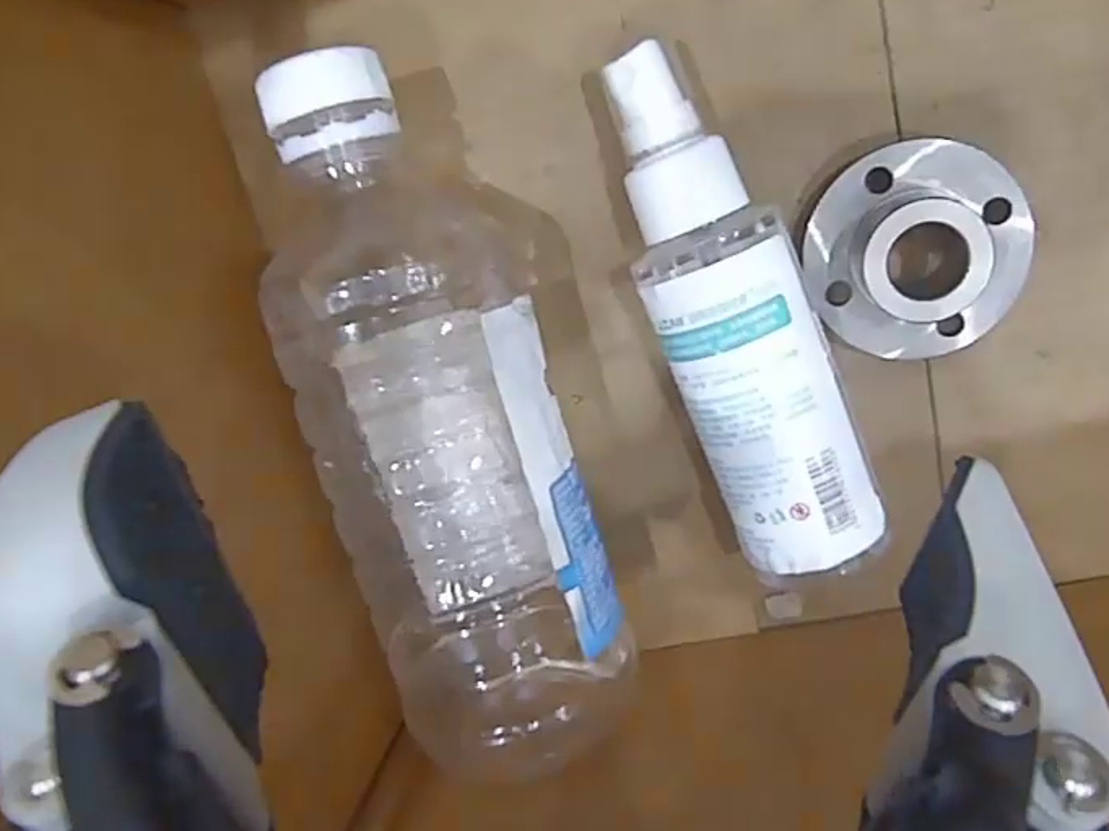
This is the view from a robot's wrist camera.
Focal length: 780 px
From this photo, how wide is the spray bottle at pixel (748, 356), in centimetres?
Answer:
Approximately 4 centimetres
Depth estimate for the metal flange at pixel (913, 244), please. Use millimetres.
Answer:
Approximately 198 millimetres
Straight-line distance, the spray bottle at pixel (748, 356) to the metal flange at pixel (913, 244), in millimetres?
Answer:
Approximately 57 millimetres
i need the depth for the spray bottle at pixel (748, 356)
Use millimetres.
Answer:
Approximately 182 millimetres
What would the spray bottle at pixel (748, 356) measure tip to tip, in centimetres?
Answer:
Approximately 14 centimetres
